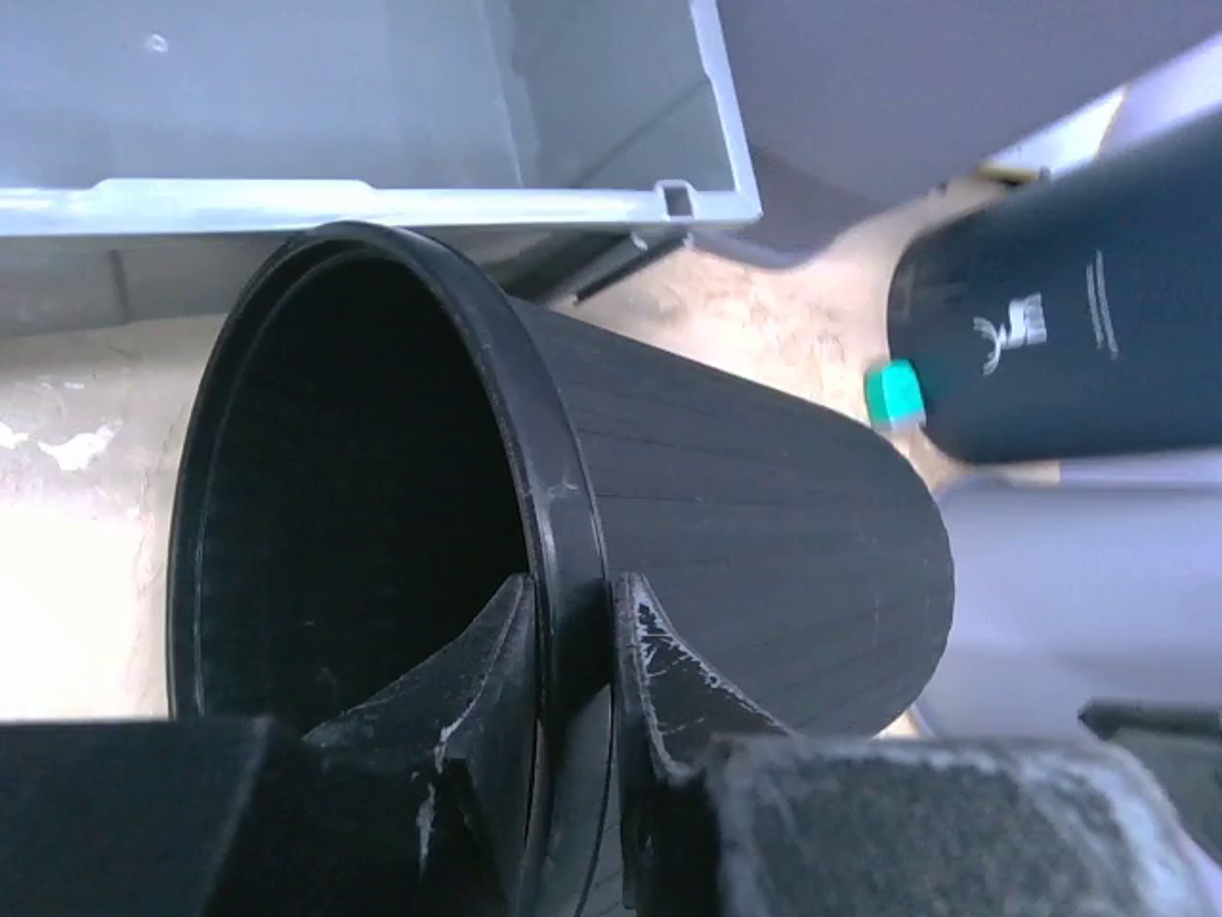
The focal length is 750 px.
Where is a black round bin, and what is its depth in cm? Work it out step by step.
Position in the image: (409, 438)
Edges: (186, 452), (950, 603)
Span in pixels = √((950 - 186)² + (603 - 452)²) = 779 px
Actual span ≈ 29.7 cm
Distance from the camera = focal length · actual span / span in pixels = 750 · 29.7 / 779 = 28.6 cm
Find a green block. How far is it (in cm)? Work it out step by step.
Position in the image: (892, 386)
Edges: (885, 365), (901, 428)
Span in pixels = √((901 - 885)² + (428 - 365)²) = 65 px
Actual span ≈ 5.0 cm
Distance from the camera = focal length · actual span / span in pixels = 750 · 5.0 / 65 = 57.7 cm
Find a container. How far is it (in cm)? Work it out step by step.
Position in the image: (1054, 319)
Edges: (1051, 181), (1072, 456)
Span in pixels = √((1072 - 1051)² + (456 - 181)²) = 276 px
Actual span ≈ 19.5 cm
Distance from the camera = focal length · actual span / span in pixels = 750 · 19.5 / 276 = 53.0 cm
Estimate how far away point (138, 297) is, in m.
0.31
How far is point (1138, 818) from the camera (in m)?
0.03
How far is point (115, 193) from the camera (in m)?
0.20
